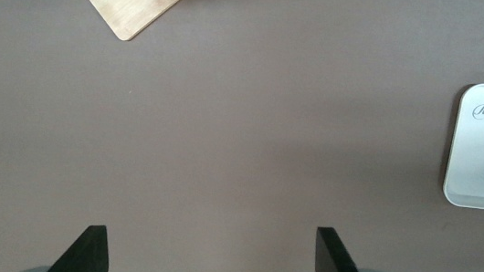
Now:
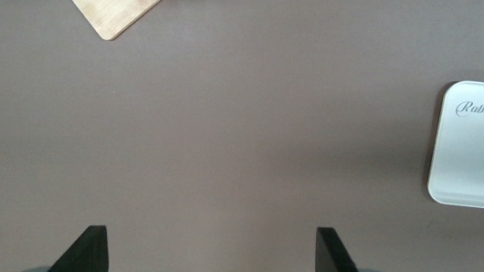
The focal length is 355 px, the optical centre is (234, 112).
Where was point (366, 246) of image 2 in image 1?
[381, 248]
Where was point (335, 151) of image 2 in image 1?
[351, 153]
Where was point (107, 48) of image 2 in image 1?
[123, 49]
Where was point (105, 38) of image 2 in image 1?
[122, 39]
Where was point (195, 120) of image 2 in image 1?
[211, 121]
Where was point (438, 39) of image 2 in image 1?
[456, 42]
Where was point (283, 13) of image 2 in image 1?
[300, 14]
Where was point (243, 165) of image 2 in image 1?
[258, 166]
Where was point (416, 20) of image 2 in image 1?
[434, 22]
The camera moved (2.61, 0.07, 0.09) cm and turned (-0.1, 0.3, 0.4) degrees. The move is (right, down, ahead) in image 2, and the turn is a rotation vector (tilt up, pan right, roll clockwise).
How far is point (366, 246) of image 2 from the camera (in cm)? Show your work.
Same point in image 1: (381, 248)
Lens distortion: small
Without the rotation = (381, 248) rotated by (0.1, -0.3, -0.4) degrees = (380, 246)
Disparity in x = 380 - 366 = 14 px
Pixels from centre = 380 - 234 = 146 px
Depth = (focal length × move right - pixels from centre × move ahead) / disparity = (355 × 2.61 - 146 × 0.09) / 14 = (926.55 - 13.14) / 14 = 913.41 / 14 = 65.2 cm
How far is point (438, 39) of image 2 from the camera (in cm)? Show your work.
Same point in image 1: (456, 42)
Lens distortion: small
Without the rotation = (456, 42) rotated by (0.1, -0.3, -0.4) degrees = (453, 40)
Disparity in x = 453 - 438 = 15 px
Pixels from centre = 453 - 234 = 219 px
Depth = (focal length × move right - pixels from centre × move ahead) / disparity = (355 × 2.61 - 219 × 0.09) / 15 = (926.55 - 19.71) / 15 = 906.84 / 15 = 60.5 cm
